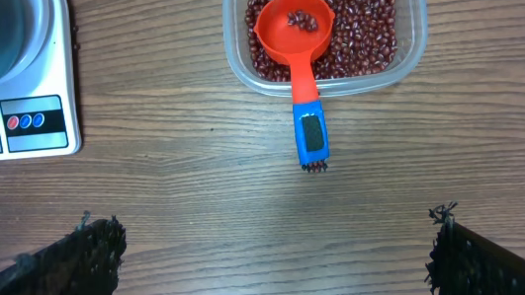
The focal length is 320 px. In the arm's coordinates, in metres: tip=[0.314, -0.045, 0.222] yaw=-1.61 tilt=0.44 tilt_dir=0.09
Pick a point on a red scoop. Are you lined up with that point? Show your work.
Red scoop: at (295, 28)
Where the gripper would land: (297, 156)
Offset right in the picture ≈ -0.002 m
Offset up in the picture ≈ 0.122 m
Picture right, in the arm's axes = (cos(yaw), sin(yaw)) = (cos(-1.61), sin(-1.61)) = (-0.039, -0.999)
Picture up, in the arm's axes = (-sin(yaw), cos(yaw)) = (0.999, -0.039)
Move = offset right · picture right + offset up · picture up = -0.002 · (-0.039, -0.999) + 0.122 · (0.999, -0.039) = (0.122, -0.003) m
Goal = tip + move = (0.314, -0.045) + (0.122, -0.003) = (0.436, -0.048) m
Distance to move = √(0.122² + (-0.003)²) = 0.122 m
Lined up (within 0.02 m)? 0.122 ≥ 0.02, so no
